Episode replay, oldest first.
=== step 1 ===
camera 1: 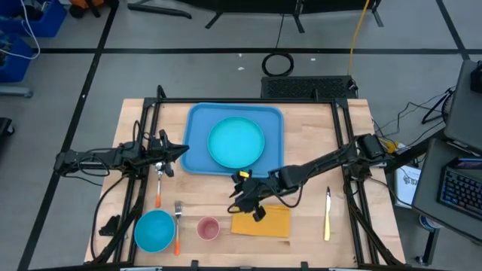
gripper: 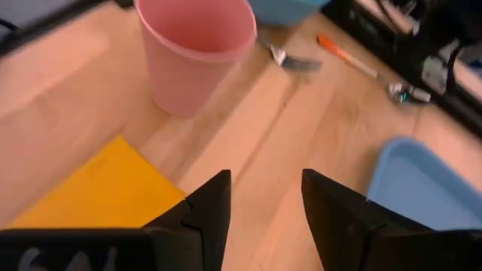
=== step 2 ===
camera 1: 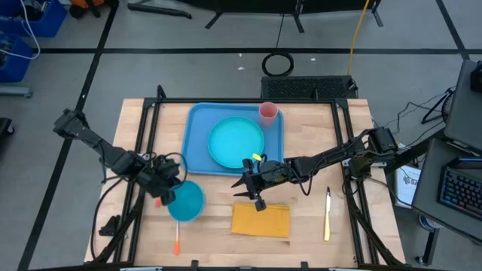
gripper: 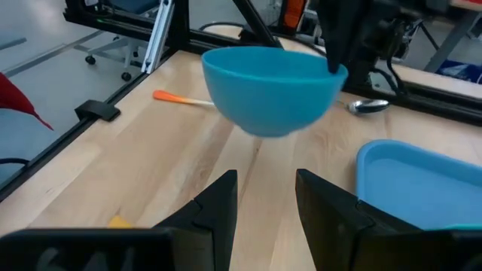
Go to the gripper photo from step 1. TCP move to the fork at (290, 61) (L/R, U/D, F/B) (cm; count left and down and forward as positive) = [-5.4, -3.6, +24.6]
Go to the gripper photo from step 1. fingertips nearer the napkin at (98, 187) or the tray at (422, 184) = napkin
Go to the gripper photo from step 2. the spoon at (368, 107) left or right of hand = right
